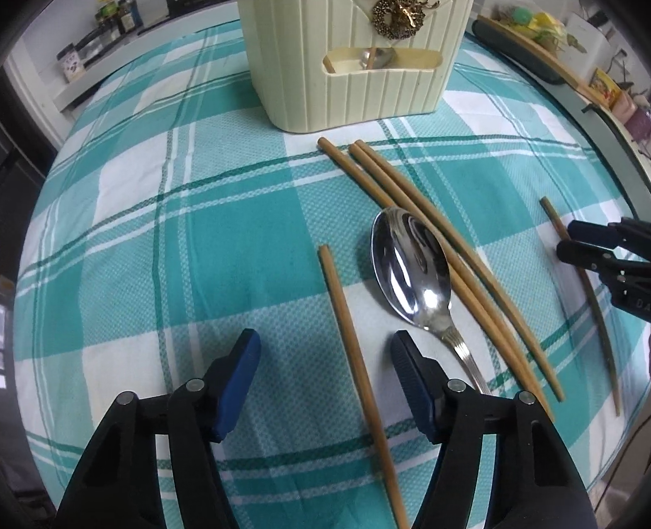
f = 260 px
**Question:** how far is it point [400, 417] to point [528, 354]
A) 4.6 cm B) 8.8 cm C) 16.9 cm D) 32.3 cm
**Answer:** B)

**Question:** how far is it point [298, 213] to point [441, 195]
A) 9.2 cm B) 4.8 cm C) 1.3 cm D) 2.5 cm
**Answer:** A)

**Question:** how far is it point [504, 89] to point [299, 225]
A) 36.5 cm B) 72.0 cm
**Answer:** A)

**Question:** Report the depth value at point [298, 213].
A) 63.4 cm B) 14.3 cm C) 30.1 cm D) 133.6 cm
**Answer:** B)

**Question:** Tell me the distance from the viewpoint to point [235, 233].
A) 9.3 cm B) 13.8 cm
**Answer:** B)

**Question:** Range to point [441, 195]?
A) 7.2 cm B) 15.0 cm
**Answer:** B)

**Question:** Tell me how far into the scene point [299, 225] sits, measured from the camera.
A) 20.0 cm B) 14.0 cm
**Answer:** B)

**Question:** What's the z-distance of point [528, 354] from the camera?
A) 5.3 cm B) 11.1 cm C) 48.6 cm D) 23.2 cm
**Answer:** B)

